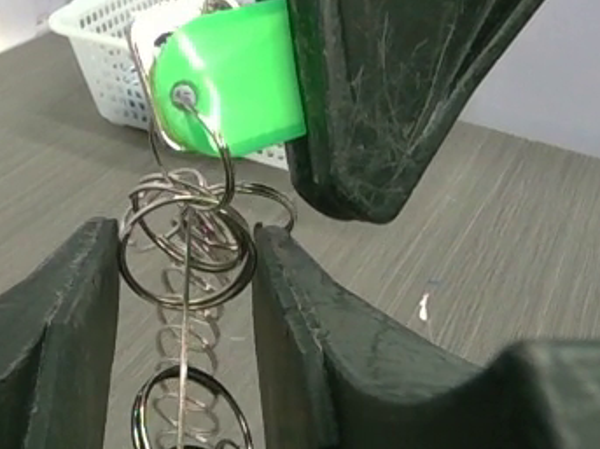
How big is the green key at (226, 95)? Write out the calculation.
True size ≈ 2.2 cm
Endpoints: (214, 12), (235, 155)
Apparent size = sqrt((235 - 214)^2 + (155 - 12)^2) = 145 px
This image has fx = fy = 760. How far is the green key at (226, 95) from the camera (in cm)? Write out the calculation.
Depth = focal length * true size / apparent size = 760 * 2.2 / 145 = 11.5 cm
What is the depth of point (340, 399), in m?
0.065
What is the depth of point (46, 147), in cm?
68.5
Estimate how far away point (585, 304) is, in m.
0.509
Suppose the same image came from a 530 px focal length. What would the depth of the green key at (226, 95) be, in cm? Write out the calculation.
Depth = focal length * true size / apparent size = 530 * 2.2 / 145 = 8.0 cm
